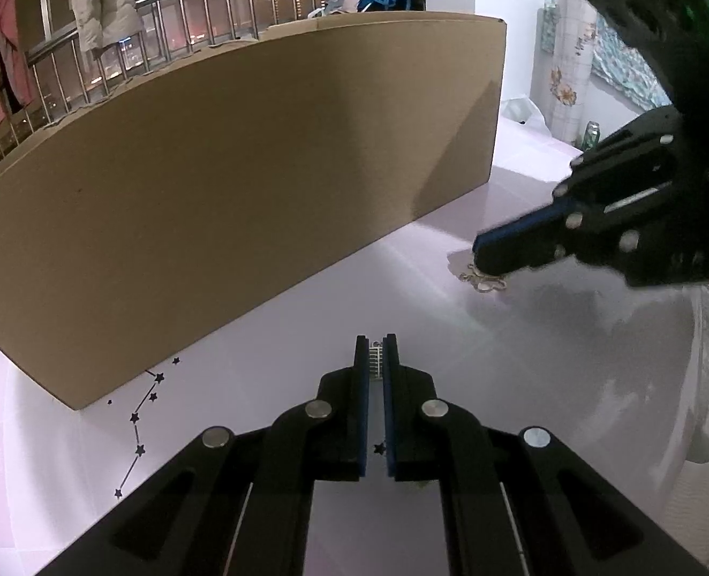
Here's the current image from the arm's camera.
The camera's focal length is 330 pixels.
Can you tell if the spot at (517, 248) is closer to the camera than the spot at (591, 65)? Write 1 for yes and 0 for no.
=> 1
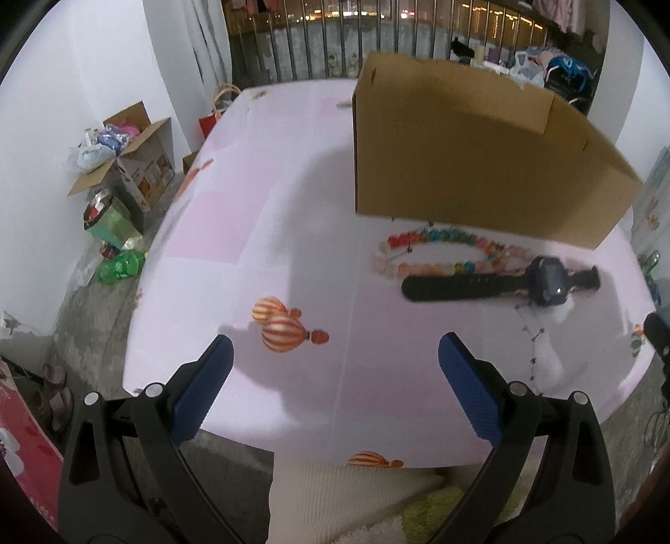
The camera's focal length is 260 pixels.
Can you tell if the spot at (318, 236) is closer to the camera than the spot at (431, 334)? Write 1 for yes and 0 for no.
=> 0
